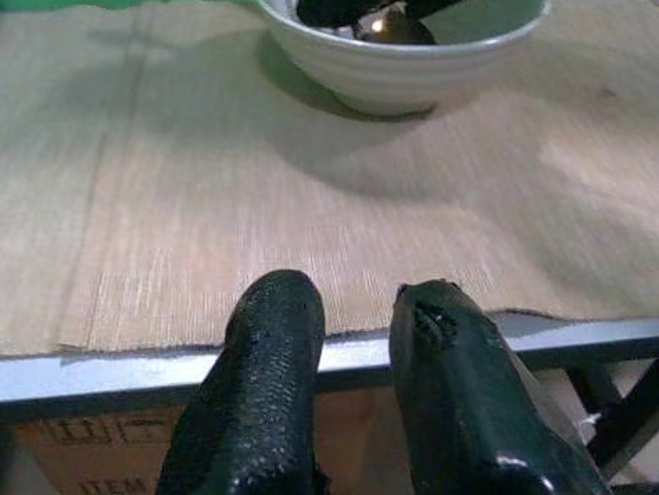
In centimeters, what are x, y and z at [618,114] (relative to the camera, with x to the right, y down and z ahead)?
(17.2, -8.0, 34.3)

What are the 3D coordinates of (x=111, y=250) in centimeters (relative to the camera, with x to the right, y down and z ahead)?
(-9.7, 0.1, 24.7)

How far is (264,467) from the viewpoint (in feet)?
0.188

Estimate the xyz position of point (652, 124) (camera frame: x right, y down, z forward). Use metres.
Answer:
(0.190, -0.073, 0.338)

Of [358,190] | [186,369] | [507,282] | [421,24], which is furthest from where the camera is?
[421,24]

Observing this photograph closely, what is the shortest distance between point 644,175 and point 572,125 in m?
0.050

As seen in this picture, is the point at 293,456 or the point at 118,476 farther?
the point at 118,476

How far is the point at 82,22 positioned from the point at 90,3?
37 mm

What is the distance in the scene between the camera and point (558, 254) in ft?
0.835

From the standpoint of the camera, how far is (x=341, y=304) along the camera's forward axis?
228mm

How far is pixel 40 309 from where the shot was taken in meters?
0.224

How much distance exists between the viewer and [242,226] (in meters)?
0.259

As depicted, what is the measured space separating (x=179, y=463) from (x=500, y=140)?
28.8 centimetres

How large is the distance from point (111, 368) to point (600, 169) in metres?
0.258

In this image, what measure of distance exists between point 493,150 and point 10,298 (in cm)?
24.5

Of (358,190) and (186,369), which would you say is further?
(358,190)

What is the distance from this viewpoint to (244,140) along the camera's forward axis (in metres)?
0.304

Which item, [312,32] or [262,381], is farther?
[312,32]

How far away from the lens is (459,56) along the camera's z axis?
0.854ft

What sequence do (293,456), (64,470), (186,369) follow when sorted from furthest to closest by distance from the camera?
(64,470) > (186,369) > (293,456)

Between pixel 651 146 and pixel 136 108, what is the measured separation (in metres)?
0.293

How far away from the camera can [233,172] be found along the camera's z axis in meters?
0.285

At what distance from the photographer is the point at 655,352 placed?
23.1 cm
